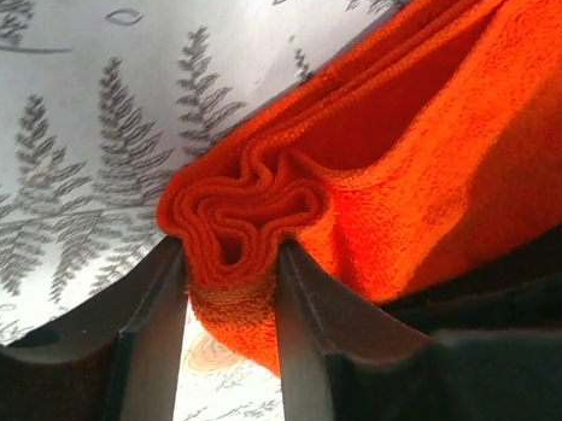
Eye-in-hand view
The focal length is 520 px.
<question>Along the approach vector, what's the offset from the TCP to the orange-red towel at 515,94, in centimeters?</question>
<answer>3.7 centimeters in the pointing direction.</answer>
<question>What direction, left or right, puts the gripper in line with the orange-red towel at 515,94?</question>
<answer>Easy: right.</answer>
